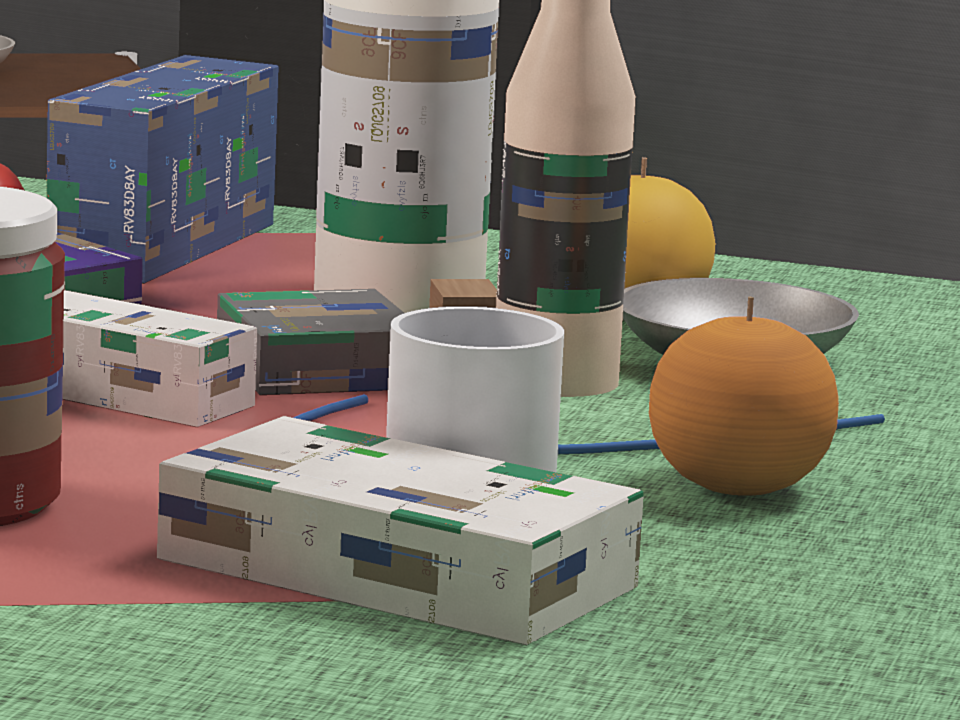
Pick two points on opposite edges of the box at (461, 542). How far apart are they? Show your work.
Real span ≈ 18.9 cm
Edges: (159, 480), (637, 578)
Span in the image = sqrt((637 - 159)^2 + (578 - 480)^2) = 488 px
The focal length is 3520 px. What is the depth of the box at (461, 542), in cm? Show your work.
Depth = focal length * real span / span in the image = 3520 * 18.9 / 488 = 136.3 cm
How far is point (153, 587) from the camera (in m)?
1.341
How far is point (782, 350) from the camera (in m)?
1.470
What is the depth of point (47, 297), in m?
1.395
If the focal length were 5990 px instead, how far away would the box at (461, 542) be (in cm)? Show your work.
Depth = focal length * real span / span in the image = 5990 * 18.9 / 488 = 232.0 cm
